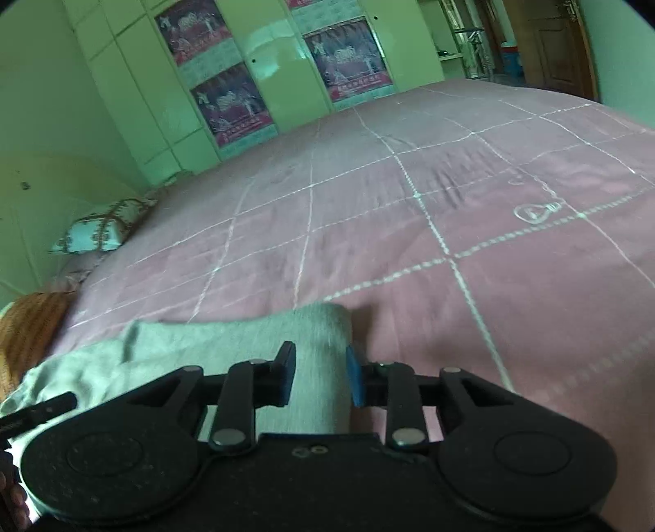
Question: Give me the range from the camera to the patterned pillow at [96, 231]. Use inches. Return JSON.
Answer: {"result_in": 34.4}

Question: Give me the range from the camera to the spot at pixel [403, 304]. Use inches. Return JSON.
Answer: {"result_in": 8.8}

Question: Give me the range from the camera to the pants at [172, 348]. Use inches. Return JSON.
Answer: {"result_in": 11.5}

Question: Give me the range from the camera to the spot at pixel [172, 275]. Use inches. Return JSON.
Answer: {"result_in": 18.7}

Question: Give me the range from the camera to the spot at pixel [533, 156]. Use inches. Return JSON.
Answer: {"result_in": 12.1}

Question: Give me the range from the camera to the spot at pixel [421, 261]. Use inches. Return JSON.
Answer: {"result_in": 9.9}

